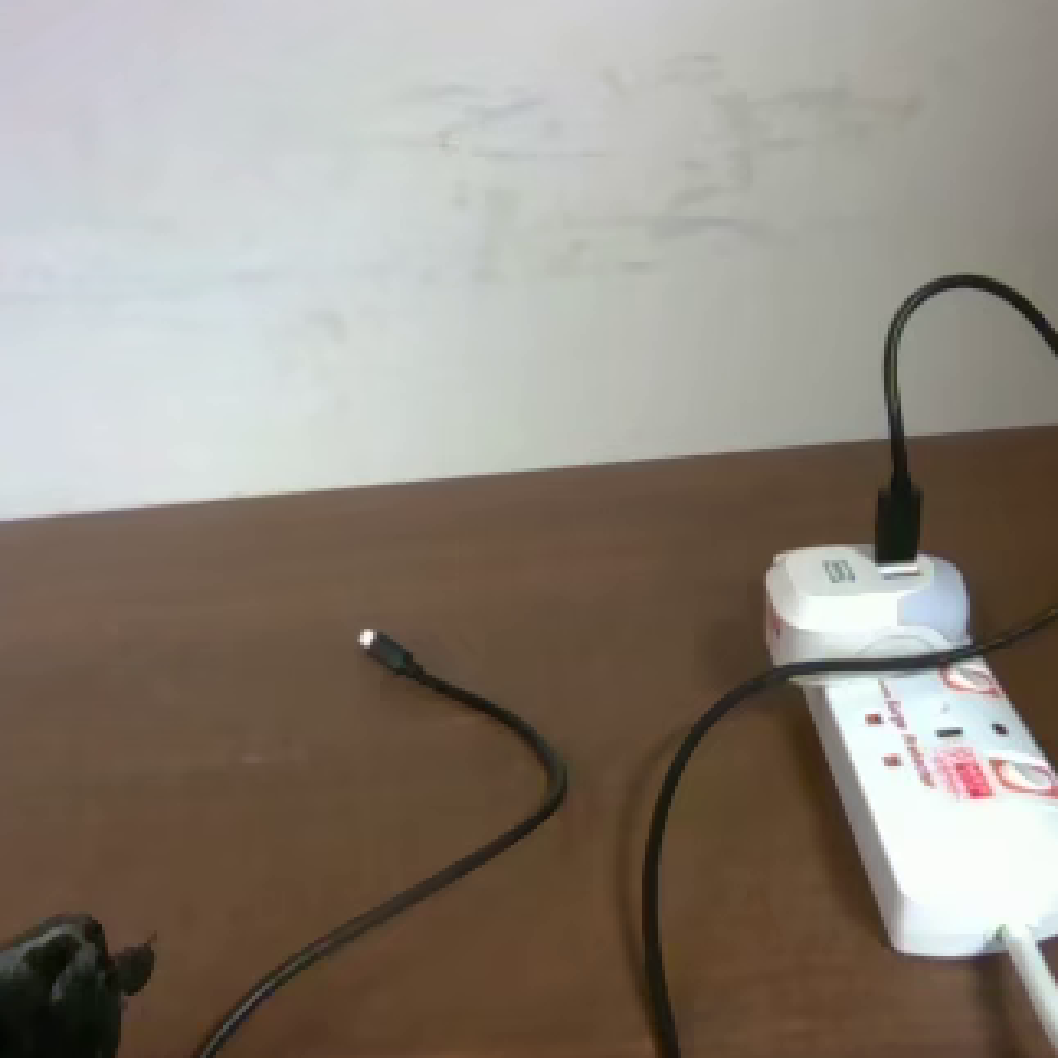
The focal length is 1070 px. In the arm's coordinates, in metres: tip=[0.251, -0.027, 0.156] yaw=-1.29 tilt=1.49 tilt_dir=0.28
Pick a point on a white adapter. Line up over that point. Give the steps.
White adapter: at (863, 601)
Where the gripper would land: below the picture
Gap right in the picture ≈ 0.071 m
Gap up in the picture ≈ 0.252 m
Picture right, in the arm's axes = (cos(yaw), sin(yaw)) = (cos(-1.29), sin(-1.29)) = (0.277, -0.961)
Picture up, in the arm's axes = (-sin(yaw), cos(yaw)) = (0.961, 0.277)
Move = gap right · picture right + gap up · picture up = 0.071 · (0.277, -0.961) + 0.252 · (0.961, 0.277) = (0.262, 0.002) m
New position = tip + move = (0.251, -0.027) + (0.262, 0.002) = (0.513, -0.025) m
Distance to move = √(0.262² + 0.002²) = 0.262 m
Already lined up (within 0.02 m)? 0.262 ≥ 0.02, so no
